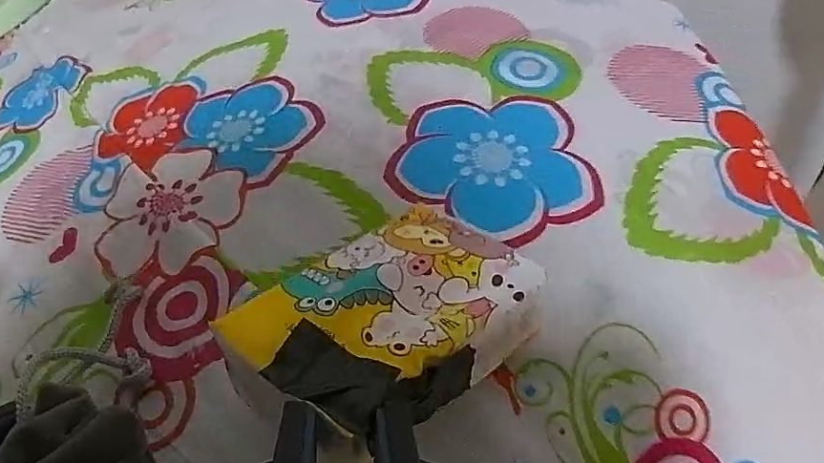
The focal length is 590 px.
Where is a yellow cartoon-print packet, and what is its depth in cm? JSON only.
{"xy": [405, 306], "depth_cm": 13.7}
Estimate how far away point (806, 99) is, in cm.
57.2
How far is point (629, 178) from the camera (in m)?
0.196
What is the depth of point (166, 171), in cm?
24.6
